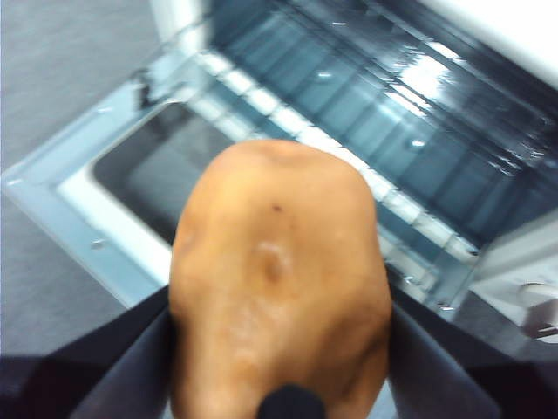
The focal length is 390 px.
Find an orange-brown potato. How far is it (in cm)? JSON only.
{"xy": [280, 297], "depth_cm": 8.2}
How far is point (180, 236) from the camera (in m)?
0.100
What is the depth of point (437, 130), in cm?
30.9
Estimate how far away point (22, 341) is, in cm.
27.0
